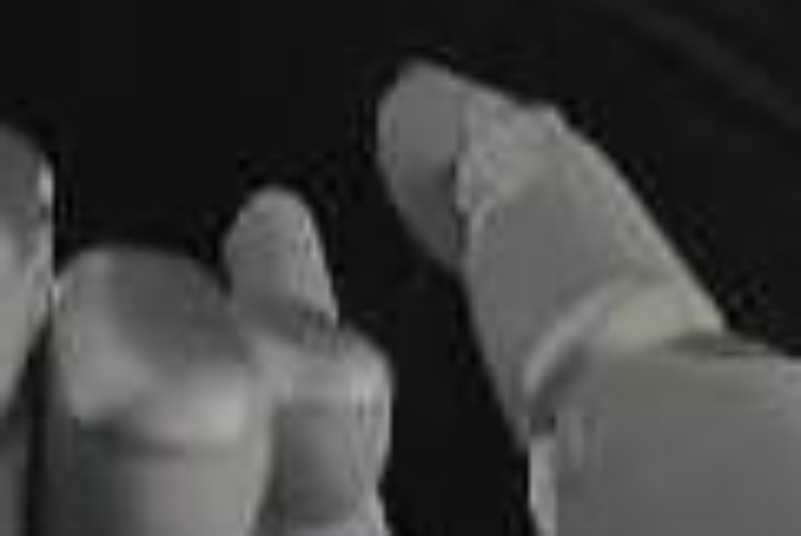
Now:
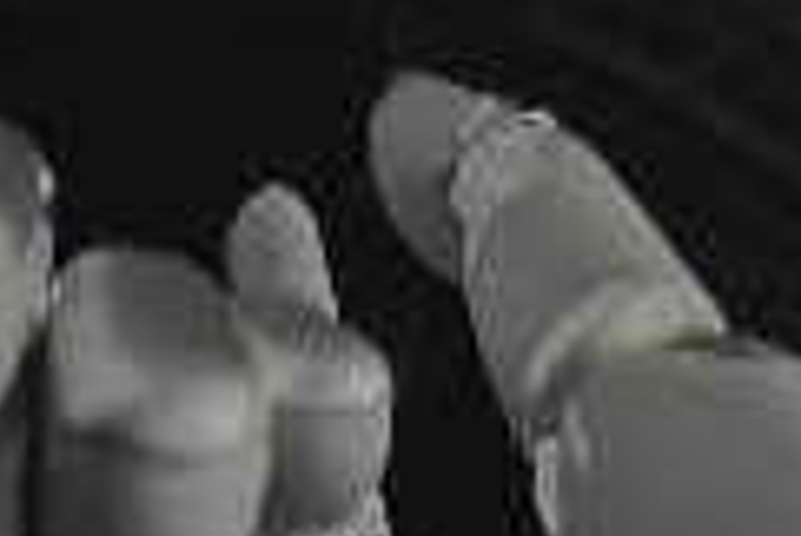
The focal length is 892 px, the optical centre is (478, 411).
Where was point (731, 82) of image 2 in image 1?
[745, 39]
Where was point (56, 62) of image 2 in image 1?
out of view
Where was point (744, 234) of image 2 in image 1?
[756, 190]
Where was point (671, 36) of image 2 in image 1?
out of view
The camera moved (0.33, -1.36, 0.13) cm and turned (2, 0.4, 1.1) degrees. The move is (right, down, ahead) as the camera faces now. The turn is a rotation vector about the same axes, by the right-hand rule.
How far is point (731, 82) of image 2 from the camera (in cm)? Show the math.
Match in image 1: (745, 39)
Lens distortion: too large to triangulate
Depth by eye ~ 120.2 cm
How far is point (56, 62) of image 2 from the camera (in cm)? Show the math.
Match in image 1: out of view, so can't triangulate
Depth by eye ~ 73.7 cm
